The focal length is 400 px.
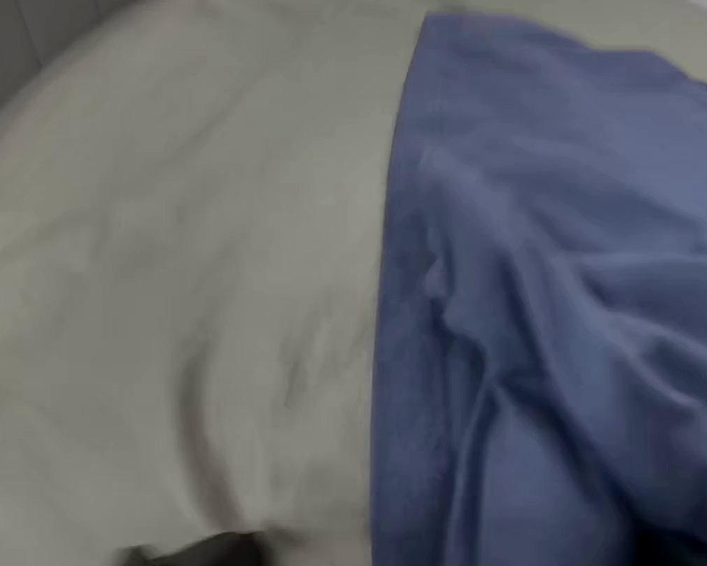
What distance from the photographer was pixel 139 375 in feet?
0.371

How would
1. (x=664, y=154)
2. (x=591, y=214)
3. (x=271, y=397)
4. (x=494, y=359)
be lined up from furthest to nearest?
1. (x=664, y=154)
2. (x=591, y=214)
3. (x=494, y=359)
4. (x=271, y=397)

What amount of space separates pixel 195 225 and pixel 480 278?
0.109m

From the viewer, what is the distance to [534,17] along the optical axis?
240 mm

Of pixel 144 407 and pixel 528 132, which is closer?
pixel 144 407

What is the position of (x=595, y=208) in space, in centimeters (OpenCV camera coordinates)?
(11.5, -4.2, 16.9)

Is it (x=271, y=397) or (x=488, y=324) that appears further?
(x=488, y=324)

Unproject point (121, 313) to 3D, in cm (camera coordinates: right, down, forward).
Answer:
(-8.0, 0.7, 12.4)

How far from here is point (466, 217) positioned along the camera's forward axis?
0.164 metres

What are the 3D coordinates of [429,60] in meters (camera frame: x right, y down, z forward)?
(0.041, -0.148, 0.236)

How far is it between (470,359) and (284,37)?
0.757ft

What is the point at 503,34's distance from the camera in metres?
0.263

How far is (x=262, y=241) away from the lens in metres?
0.133

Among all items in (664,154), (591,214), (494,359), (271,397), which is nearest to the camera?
(271,397)

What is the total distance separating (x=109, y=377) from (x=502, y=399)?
13.2cm

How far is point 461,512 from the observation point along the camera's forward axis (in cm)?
10.5

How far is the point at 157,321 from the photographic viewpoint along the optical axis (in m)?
0.122

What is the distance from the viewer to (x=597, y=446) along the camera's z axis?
103mm

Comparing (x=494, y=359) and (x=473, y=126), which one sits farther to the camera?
(x=473, y=126)

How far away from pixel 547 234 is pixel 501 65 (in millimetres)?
169

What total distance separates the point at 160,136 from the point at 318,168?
0.094m

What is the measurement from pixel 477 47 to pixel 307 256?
0.256 m

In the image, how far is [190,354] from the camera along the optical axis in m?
0.115
